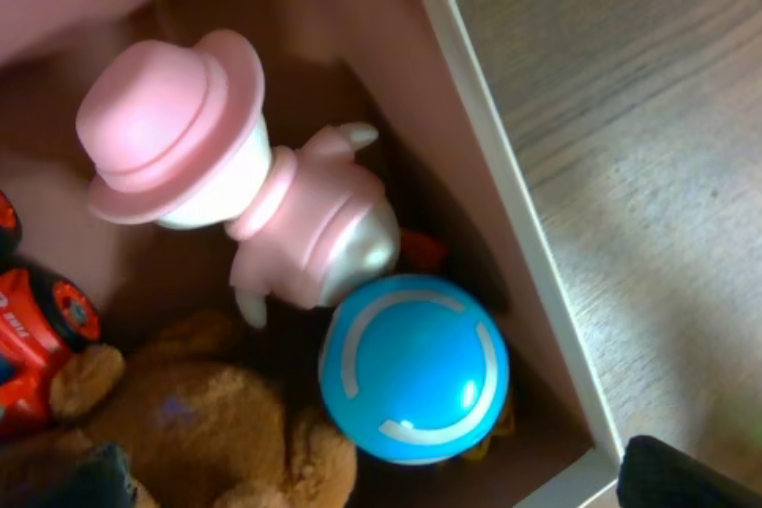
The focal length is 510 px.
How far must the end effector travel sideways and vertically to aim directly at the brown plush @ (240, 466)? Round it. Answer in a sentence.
Shift it 4 centimetres to the left and 3 centimetres down.

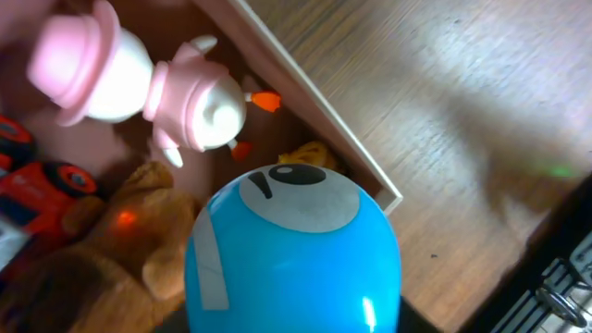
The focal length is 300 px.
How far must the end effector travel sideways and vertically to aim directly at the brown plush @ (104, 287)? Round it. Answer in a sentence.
Shift it 8 centimetres to the left and 3 centimetres down.

